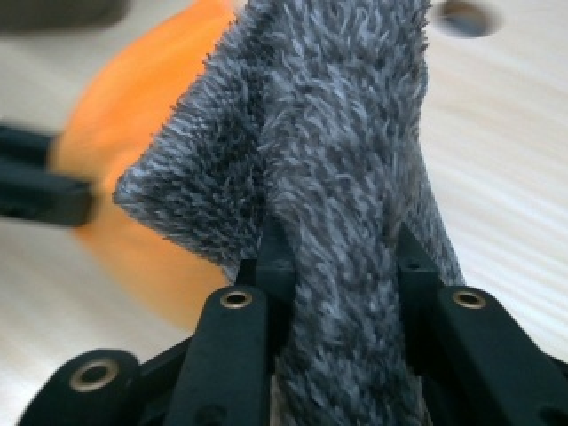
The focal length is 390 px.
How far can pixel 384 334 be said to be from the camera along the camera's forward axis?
2.90 inches

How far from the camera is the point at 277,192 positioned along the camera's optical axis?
0.280ft

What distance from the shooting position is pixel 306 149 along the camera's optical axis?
0.274ft

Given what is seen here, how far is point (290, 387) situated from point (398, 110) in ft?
0.20

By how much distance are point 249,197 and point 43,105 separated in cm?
22.3

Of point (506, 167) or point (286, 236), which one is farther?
point (506, 167)

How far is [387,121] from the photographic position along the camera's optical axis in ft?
0.27

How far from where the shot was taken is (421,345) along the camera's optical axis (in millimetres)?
76

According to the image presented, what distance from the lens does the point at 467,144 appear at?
249 millimetres

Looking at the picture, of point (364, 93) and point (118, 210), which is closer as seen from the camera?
point (364, 93)

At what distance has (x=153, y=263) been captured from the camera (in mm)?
143

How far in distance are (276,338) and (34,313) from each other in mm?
174

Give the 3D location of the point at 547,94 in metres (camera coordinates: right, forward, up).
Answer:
(0.191, 0.270, 0.085)

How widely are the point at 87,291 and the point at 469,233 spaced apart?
0.21 m

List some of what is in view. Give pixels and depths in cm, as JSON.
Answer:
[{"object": "grey fuzzy cloth", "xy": [339, 134], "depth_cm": 8.2}]

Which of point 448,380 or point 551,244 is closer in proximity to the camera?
point 448,380

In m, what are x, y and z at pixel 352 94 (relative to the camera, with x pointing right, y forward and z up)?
(0.015, 0.083, 0.026)

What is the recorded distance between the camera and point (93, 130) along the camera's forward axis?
14.5cm
